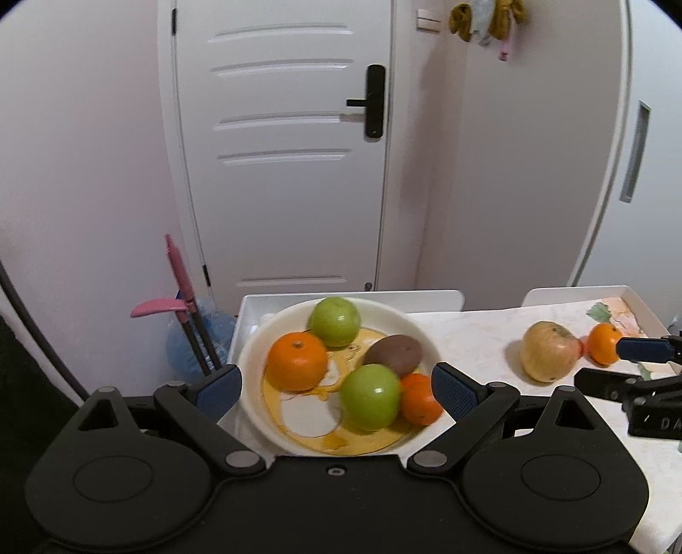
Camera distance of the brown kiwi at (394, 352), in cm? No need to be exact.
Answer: Depth: 29 centimetres.
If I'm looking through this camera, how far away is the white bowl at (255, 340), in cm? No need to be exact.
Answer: Estimated at 31 centimetres.
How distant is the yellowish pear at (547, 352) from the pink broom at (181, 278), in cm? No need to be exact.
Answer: Around 49 centimetres, point to point.
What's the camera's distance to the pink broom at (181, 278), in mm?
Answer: That's 442 millimetres.
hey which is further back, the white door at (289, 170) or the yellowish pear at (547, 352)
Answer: That's the white door.
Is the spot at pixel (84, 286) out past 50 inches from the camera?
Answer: No.
